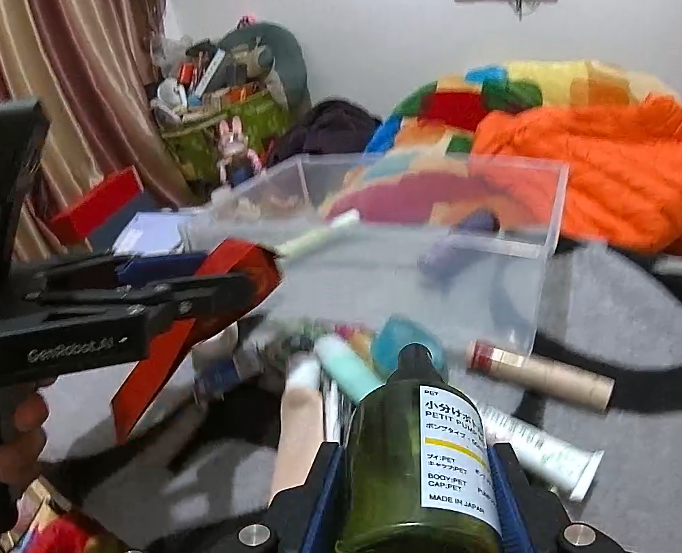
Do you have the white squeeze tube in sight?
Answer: yes
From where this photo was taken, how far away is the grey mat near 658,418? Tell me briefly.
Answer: It's 16.6 cm away.
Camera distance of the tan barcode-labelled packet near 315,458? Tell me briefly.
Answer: I can't find the tan barcode-labelled packet in this picture.
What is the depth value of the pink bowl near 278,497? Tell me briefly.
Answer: I can't tell, because I don't see any pink bowl.
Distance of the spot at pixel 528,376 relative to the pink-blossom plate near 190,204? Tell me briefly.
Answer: The camera can't see the pink-blossom plate from here.
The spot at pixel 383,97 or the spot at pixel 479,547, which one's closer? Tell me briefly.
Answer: It looks like the spot at pixel 479,547 is nearer.
